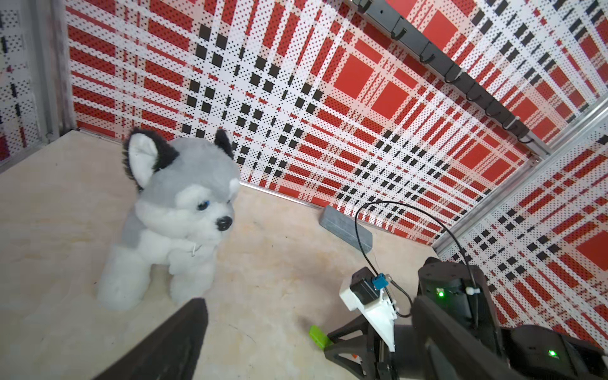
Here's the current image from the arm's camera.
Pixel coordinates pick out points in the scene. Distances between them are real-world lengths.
1. The point at 336,332 and the point at 477,274: distance?
Around 215 mm.
2. Is it the case that the point at 255,361 is closer to the camera than the point at 419,96? Write 1 for yes and 0 for no.
1
3. Estimate how far from the lens the point at 477,274 is.
It's 253 mm away.
4. depth of the point at 493,197
The depth is 763 mm.
5. How far does the camera sit from the point at 424,237?
Estimated at 855 mm.
6. Is the point at 194,160 in excess of 100 mm from the lens? Write 1 for yes and 0 for no.
1
7. From where this photo was taken, how far away is the point at 336,332?
Roughly 340 mm.
8. Not the pixel distance, the real one: how far is the point at 424,237 from the point at 194,160?
Somewhere around 887 mm.
